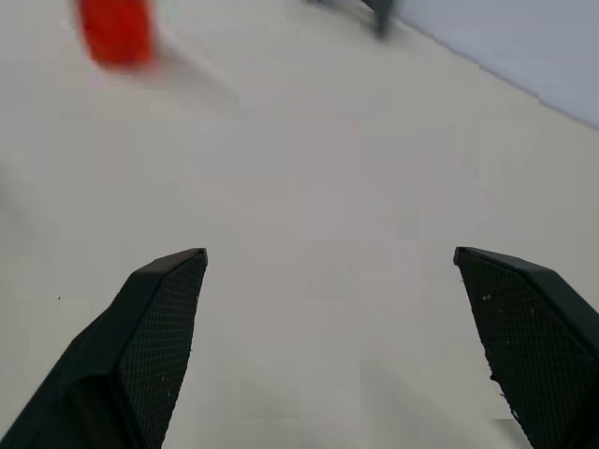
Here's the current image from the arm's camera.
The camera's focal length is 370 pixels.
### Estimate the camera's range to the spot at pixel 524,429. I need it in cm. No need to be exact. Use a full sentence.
The depth of the spot at pixel 524,429 is 7 centimeters.

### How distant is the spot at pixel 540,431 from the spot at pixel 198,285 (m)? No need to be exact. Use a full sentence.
The vector from the spot at pixel 198,285 to the spot at pixel 540,431 has a length of 0.08 meters.

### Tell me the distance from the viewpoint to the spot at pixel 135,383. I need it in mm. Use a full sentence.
In camera coordinates, the spot at pixel 135,383 has a depth of 61 millimeters.

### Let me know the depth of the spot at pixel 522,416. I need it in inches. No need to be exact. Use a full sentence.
Relative to the camera, the spot at pixel 522,416 sits at a depth of 3 inches.

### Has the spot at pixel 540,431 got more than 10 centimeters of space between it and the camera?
no

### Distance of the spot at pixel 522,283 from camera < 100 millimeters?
yes

